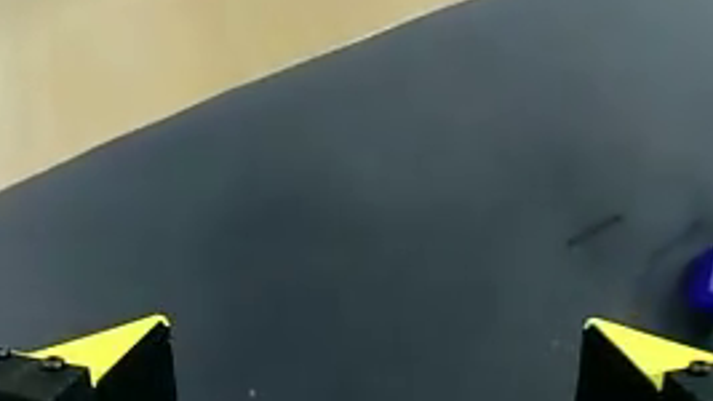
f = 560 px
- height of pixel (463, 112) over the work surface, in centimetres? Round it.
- Pixel (463, 112) is 0 centimetres above the work surface.
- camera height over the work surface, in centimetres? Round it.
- The camera is 31 centimetres above the work surface.
